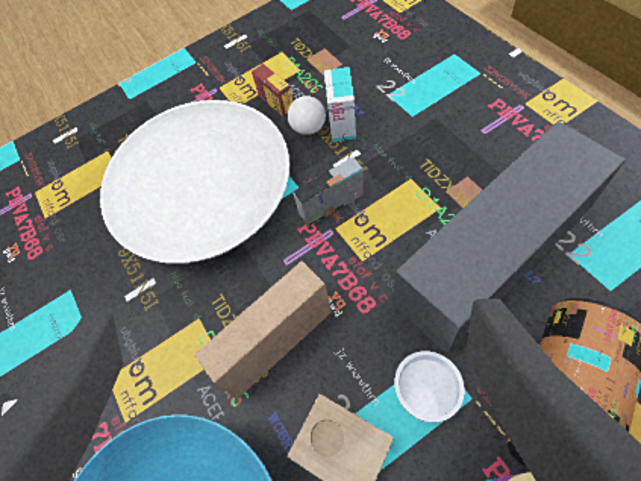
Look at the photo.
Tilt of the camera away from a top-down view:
27 deg
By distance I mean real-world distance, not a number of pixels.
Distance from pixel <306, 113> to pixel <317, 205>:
11.3 centimeters
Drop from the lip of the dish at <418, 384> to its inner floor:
1.1 centimeters
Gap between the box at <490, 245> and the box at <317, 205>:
10.1 centimeters
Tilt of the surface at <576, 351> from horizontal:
28 deg
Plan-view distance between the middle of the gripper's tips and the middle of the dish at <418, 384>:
8.0 centimeters
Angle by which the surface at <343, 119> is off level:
90 deg
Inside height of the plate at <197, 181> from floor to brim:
2.4 centimeters
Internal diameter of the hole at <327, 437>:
2.6 centimeters
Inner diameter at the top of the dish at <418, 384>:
4.7 centimeters
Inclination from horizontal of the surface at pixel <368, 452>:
0 deg
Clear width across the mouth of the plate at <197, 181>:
20.2 centimeters
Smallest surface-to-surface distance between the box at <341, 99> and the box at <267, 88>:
4.2 centimeters
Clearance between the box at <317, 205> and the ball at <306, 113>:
7.5 centimeters
